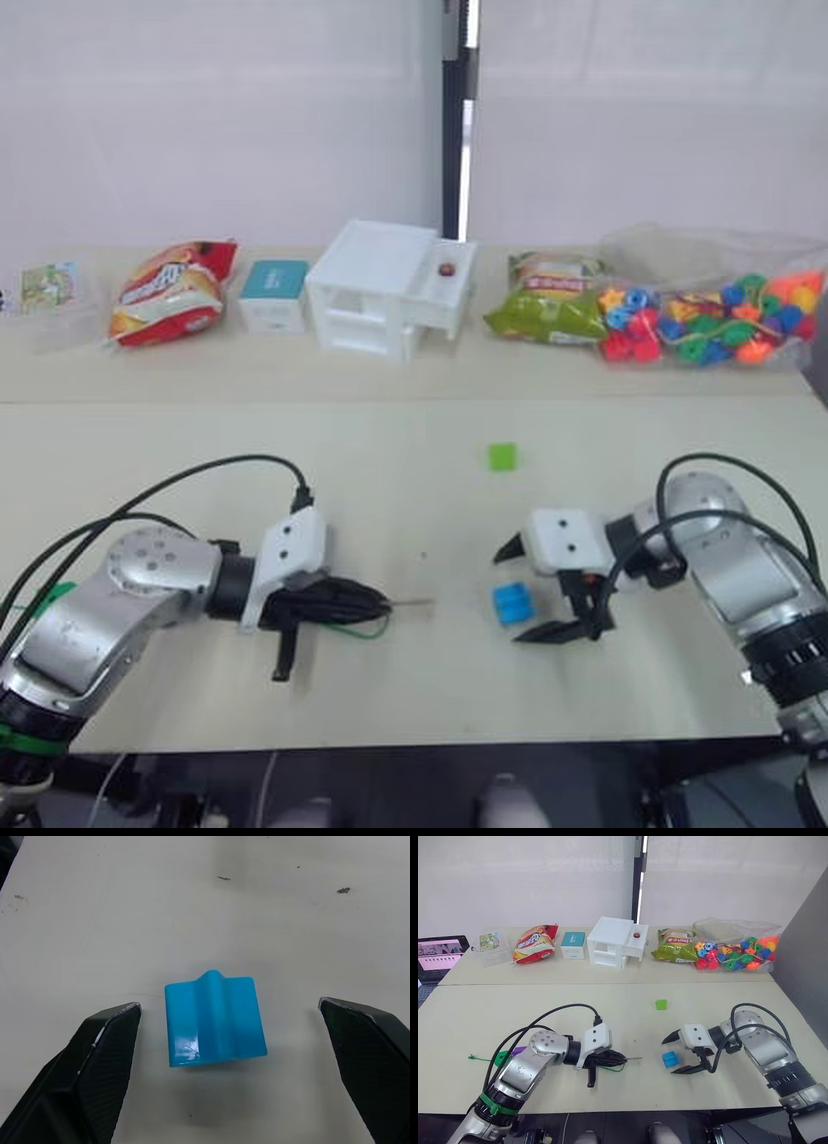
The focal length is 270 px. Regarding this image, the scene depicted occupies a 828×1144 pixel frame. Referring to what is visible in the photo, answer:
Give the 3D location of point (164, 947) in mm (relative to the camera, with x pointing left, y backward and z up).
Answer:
(18, -116, 19)

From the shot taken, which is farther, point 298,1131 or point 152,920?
point 152,920

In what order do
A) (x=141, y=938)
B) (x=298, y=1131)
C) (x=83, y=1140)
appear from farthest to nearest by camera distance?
1. (x=141, y=938)
2. (x=298, y=1131)
3. (x=83, y=1140)

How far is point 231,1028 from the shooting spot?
0.282 ft

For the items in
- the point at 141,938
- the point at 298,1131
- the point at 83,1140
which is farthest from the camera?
the point at 141,938

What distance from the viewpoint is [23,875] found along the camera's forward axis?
0.415 feet

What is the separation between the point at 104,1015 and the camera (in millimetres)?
78

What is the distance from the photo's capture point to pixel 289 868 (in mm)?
133

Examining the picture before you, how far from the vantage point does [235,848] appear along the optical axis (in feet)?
0.445

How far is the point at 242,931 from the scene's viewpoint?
0.396 feet

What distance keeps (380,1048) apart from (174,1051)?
57 mm

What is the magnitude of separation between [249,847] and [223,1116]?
12.8 cm

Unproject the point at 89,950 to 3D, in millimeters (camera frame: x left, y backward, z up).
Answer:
(50, -115, 17)

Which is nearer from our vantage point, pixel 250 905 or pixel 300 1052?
pixel 300 1052

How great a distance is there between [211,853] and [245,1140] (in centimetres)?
13.0

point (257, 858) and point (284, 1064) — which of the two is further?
point (257, 858)

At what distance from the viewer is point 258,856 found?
135 mm

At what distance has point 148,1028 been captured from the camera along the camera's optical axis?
4.09 inches

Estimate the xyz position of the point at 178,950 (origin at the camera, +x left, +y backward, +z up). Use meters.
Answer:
(0.011, -0.116, 0.018)

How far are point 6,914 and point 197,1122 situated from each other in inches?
4.86

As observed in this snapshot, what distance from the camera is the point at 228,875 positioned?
0.427 ft

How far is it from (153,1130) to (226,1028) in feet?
0.142

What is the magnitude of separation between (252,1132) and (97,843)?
0.150 m
